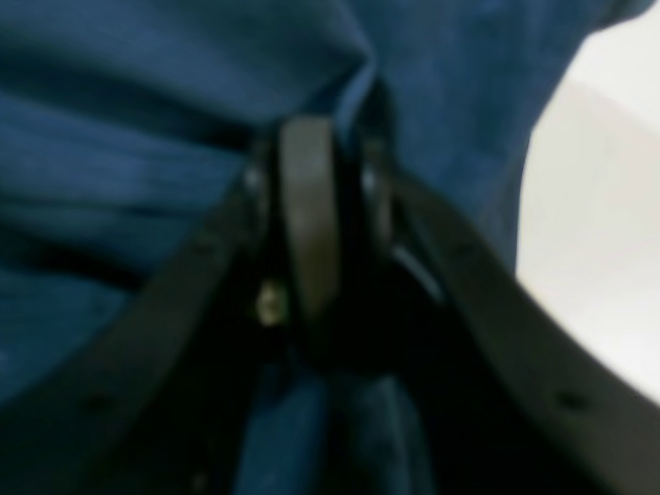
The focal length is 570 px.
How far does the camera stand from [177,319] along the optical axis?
0.07 meters

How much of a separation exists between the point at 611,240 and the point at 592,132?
2.8 cm

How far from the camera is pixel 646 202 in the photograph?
0.14m

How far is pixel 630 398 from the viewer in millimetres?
59

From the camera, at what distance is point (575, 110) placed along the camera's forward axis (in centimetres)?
14.4

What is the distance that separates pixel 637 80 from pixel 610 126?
16 mm

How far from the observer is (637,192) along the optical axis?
142mm

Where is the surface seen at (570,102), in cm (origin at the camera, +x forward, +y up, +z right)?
(14.4, 3.8, 6.2)

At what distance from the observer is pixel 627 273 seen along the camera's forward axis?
139mm

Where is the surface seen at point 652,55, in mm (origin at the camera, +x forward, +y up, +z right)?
(149, 51, 86)

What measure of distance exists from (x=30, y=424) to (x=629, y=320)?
5.05 inches

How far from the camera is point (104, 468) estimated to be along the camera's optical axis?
5.2cm

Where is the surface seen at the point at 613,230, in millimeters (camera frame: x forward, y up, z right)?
(140, 4, 70)

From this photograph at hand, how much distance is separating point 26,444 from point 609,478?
5.0cm

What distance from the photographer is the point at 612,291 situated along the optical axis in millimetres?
138

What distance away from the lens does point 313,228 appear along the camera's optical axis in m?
0.10
